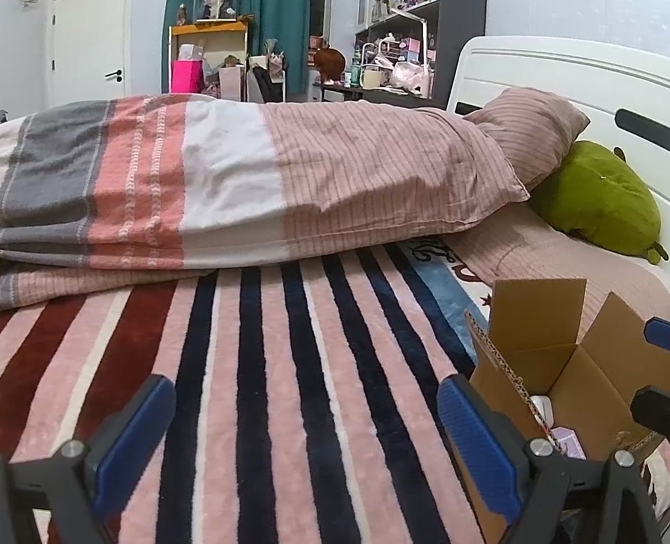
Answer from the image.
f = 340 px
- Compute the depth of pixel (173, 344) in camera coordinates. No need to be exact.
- 381mm
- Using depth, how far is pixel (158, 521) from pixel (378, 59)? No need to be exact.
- 1855mm
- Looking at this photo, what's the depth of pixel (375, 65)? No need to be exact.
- 1448mm
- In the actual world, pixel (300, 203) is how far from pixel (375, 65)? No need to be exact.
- 1349mm
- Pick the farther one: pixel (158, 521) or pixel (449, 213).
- pixel (449, 213)
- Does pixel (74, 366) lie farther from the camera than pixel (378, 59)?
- nope
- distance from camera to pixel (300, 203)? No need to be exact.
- 500mm
